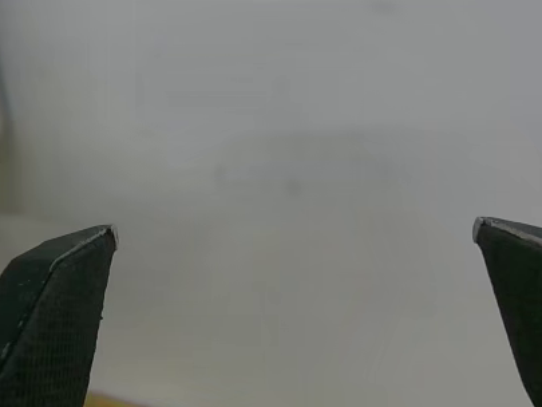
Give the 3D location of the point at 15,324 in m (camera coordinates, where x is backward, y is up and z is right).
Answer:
(-0.063, -0.015, -0.032)

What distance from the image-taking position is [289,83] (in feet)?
0.596

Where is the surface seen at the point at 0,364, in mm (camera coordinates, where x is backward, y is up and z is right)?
(-59, -19, -31)

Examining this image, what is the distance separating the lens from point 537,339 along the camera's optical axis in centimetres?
8.4

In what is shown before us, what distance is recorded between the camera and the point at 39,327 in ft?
0.221

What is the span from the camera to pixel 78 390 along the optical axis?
3.23 inches

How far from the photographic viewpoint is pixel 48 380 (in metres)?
0.070

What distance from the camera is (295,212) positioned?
0.678ft

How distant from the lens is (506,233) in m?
0.094

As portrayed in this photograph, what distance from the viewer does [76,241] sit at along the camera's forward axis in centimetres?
8.8

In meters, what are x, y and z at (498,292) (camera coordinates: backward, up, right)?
(-0.100, -0.017, 0.043)

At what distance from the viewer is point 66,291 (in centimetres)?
7.7
